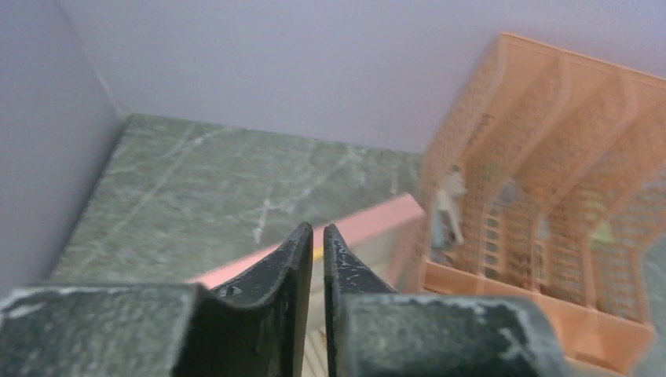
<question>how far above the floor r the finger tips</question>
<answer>38.6 cm.</answer>
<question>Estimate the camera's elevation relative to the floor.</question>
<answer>52.5 cm.</answer>
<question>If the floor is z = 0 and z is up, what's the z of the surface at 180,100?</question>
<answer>4.9 cm.</answer>
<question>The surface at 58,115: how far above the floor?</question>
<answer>10.7 cm.</answer>
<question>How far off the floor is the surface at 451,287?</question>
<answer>4.9 cm.</answer>
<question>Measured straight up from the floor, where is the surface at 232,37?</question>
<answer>19.6 cm.</answer>
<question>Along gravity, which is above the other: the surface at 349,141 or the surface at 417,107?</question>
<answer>The surface at 417,107.</answer>
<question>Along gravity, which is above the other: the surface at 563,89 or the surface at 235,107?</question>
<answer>The surface at 563,89.</answer>
